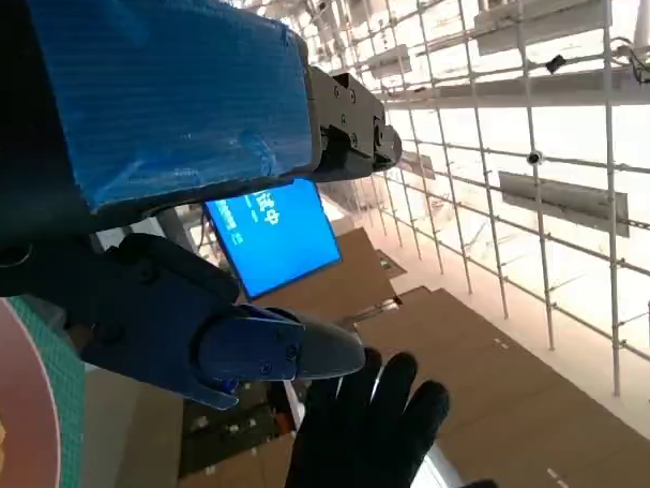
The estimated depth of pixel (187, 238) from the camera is 1.3 m.
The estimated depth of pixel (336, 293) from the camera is 4.0 m.
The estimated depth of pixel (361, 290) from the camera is 4.0 m.
